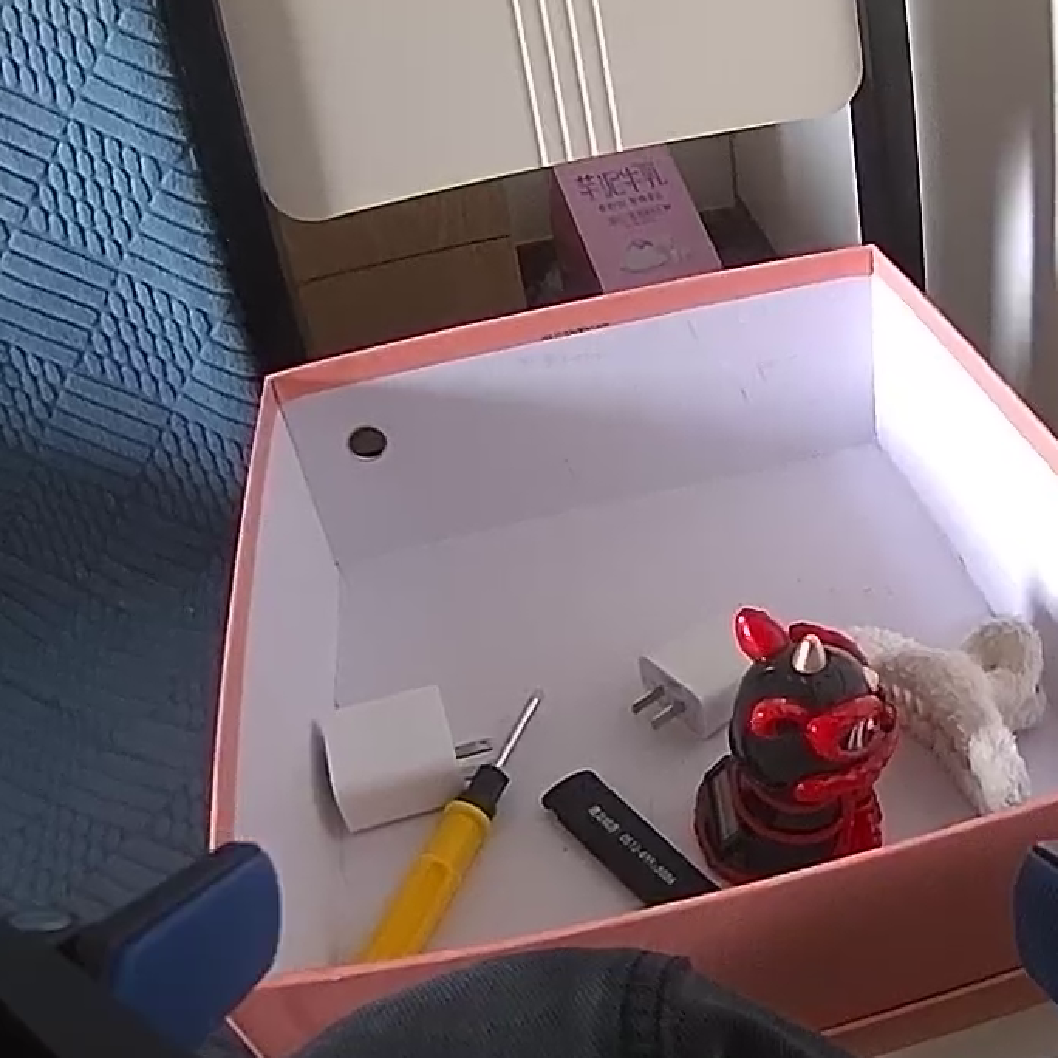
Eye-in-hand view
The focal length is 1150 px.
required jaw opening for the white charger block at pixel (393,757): 5 cm
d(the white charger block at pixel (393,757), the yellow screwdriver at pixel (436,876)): 5 cm
